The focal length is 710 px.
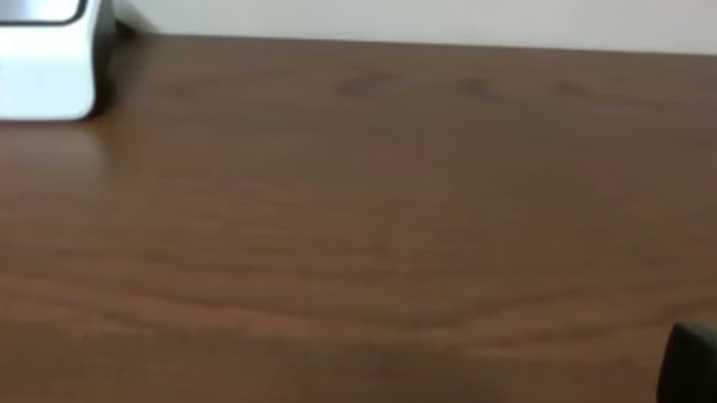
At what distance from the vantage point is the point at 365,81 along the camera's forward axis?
21.07 inches

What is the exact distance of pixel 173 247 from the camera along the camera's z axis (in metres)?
0.367

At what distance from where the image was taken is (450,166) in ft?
1.458

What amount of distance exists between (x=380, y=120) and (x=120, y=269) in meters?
0.210

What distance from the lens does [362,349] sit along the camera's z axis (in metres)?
0.320

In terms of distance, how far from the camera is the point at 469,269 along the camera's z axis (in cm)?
36.9

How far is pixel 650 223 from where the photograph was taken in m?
0.407

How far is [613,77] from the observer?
21.96 inches

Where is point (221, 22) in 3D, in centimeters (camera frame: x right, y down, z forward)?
(-11.7, -15.3, 58.5)

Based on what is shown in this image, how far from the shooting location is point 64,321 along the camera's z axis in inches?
12.66

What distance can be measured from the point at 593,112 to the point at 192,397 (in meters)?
0.351

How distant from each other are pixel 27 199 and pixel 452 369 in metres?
0.254

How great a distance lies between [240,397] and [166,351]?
0.042 m

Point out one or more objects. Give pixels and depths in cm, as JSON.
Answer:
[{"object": "scanner", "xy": [38, 33], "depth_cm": 43.3}]

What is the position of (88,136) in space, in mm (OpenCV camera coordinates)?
(-179, -43, 452)

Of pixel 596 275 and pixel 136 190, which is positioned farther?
pixel 136 190

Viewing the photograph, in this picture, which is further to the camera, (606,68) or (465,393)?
(606,68)

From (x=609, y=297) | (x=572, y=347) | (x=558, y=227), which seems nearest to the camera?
(x=572, y=347)
